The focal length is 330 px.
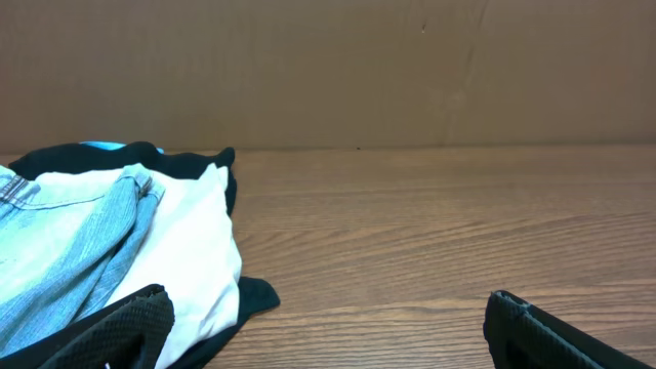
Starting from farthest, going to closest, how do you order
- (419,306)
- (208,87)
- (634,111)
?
(634,111)
(208,87)
(419,306)

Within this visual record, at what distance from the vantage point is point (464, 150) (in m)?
0.659

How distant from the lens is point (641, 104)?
0.705m

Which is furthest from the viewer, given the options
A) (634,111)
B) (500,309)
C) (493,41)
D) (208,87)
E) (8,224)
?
(634,111)

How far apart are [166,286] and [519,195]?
19.49 inches

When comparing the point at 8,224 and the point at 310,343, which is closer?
the point at 310,343

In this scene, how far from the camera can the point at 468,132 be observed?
2.184 ft

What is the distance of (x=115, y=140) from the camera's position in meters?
0.558

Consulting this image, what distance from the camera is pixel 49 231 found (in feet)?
1.099

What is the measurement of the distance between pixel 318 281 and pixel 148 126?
414 millimetres

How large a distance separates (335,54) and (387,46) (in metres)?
0.087

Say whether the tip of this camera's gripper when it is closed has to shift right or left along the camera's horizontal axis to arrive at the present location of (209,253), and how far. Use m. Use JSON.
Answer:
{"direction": "left", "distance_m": 0.108}

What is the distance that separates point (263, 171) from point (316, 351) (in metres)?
0.323

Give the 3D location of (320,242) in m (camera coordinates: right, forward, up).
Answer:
(-0.011, 0.390, -0.066)

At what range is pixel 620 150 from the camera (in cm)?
70.9

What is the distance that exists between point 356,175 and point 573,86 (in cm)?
48.7

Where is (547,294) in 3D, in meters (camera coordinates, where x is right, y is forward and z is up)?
(0.222, 0.335, -0.111)

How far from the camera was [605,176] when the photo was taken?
1.927ft

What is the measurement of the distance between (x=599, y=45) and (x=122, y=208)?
0.814 meters

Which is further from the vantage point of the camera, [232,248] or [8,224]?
[8,224]

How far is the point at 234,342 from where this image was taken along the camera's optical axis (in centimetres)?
27.1

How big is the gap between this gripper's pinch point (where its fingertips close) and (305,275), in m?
0.255

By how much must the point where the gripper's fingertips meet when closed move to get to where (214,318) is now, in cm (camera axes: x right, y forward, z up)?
(-9.0, 16.8, -7.2)

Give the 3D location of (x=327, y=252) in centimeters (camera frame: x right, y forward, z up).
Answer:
(-0.2, 37.4, -7.5)

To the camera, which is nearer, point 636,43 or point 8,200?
point 8,200

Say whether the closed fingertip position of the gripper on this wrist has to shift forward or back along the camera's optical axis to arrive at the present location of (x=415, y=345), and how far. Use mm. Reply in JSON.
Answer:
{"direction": "forward", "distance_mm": 183}

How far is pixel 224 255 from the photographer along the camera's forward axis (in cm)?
30.5
